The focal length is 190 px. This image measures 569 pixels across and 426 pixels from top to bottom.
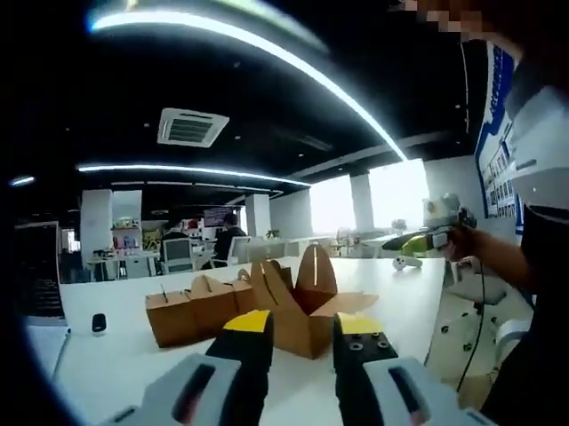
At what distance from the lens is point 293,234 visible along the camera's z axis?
18.680ft

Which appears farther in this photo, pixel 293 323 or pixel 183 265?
pixel 183 265

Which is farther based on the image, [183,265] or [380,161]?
[380,161]

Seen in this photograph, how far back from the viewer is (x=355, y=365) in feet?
0.198

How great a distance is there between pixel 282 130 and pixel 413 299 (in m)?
3.114

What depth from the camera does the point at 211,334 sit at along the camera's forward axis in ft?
1.031

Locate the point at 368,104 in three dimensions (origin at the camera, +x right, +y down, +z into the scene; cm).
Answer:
(101.3, -181.8, 216.3)

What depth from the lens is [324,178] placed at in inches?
210.68

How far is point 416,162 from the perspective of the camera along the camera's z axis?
11.717ft

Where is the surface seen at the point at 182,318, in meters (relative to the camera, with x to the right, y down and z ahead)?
(-0.220, 0.169, 0.276)

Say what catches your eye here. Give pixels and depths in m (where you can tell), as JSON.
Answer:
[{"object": "closed boxes", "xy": [191, 306], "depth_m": 0.295}, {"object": "opened box", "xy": [307, 306]}]

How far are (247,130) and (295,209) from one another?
3298mm

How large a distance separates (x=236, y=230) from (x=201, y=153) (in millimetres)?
1837

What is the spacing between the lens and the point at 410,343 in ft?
0.743

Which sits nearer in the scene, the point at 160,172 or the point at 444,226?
the point at 444,226

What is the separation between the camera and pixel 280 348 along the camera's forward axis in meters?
0.272

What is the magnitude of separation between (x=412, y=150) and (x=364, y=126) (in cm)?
163.5

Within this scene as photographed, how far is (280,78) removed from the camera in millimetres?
1649
